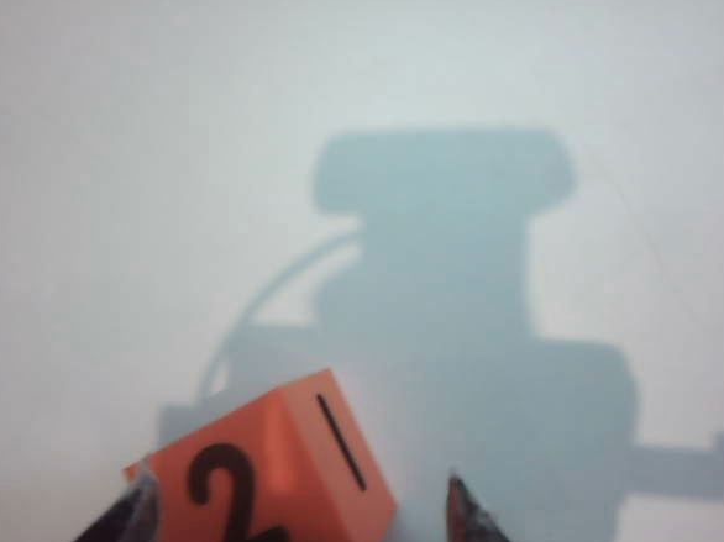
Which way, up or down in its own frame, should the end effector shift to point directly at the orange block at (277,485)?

down

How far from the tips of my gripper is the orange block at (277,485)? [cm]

5.3 centimeters

